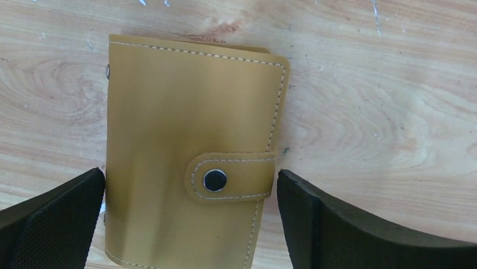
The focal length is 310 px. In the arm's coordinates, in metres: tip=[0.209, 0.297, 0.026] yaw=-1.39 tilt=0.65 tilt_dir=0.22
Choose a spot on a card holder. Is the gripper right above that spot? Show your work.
Card holder: pixel (196, 93)
Where the gripper would land: (190, 178)
Gap right in the picture: about 0.004 m
Gap up in the picture: about 0.043 m
Picture right, in the arm's axes = (cos(yaw), sin(yaw)) = (cos(-1.39), sin(-1.39)) = (0.180, -0.984)
Picture up, in the arm's axes = (-sin(yaw), cos(yaw)) = (0.984, 0.180)
Move = gap right * picture right + gap up * picture up = 0.004 * (0.180, -0.984) + 0.043 * (0.984, 0.180) = (0.043, 0.004) m
New position = tip + move = (0.209, 0.297) + (0.043, 0.004) = (0.252, 0.301) m
Length of the move = sqrt(0.043^2 + 0.004^2) = 0.043 m
Lined up (within 0.02 m)? 0.043 >= 0.02, so no
